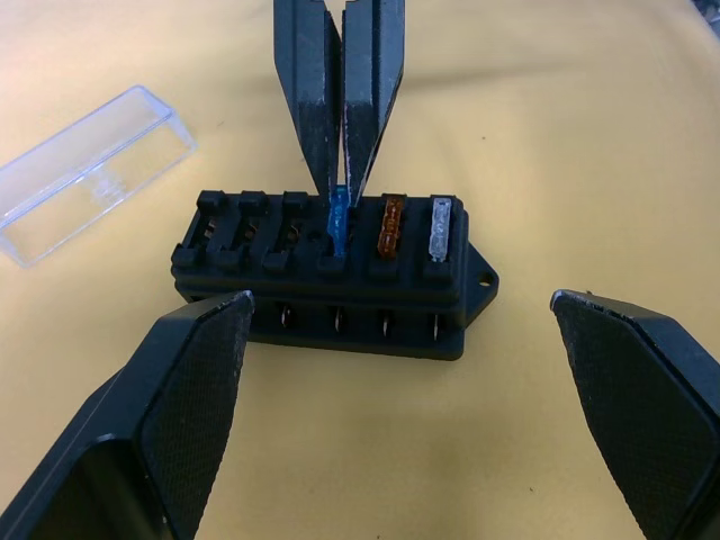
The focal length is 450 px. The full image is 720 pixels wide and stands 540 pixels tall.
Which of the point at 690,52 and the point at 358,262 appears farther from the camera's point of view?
the point at 690,52

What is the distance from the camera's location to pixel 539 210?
157mm

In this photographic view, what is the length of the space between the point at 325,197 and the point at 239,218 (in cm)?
3.3

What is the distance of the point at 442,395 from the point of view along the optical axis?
0.130m

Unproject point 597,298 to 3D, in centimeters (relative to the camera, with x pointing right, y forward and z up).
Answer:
(5.0, 8.9, -0.7)

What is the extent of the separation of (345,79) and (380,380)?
8.7 centimetres

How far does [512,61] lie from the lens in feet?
0.670

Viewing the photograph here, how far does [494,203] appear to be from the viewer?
0.530 ft

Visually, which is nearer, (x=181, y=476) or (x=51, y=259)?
(x=181, y=476)

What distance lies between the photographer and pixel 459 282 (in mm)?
121

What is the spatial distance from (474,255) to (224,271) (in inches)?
3.16

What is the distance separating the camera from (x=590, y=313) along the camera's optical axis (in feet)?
0.278

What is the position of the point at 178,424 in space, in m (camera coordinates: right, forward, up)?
(-0.026, 0.064, -0.024)

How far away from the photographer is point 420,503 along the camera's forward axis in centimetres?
11.5

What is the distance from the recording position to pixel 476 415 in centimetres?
12.5

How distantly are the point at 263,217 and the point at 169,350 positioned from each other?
0.260 feet

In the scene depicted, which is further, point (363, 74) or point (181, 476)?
point (363, 74)
